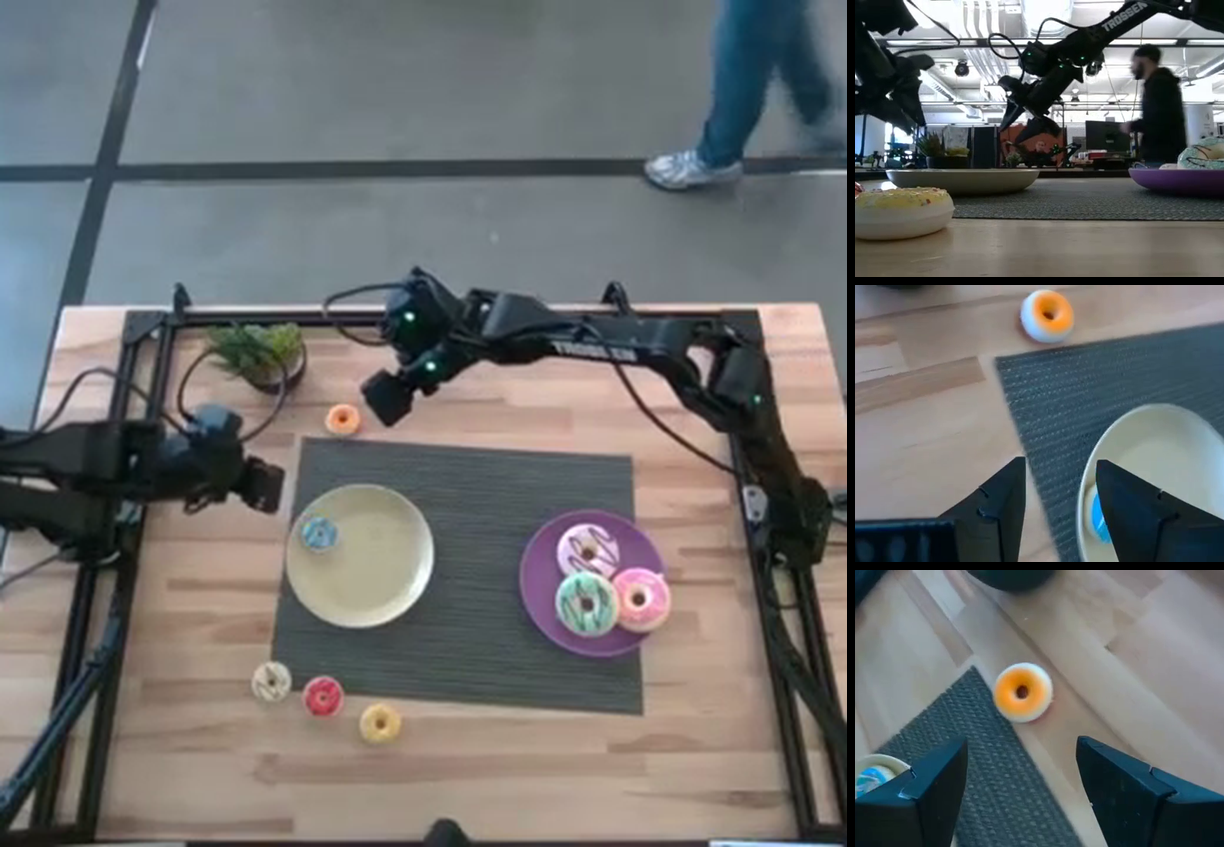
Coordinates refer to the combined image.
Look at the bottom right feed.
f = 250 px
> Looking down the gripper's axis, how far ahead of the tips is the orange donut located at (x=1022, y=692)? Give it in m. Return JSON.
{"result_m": 0.101}
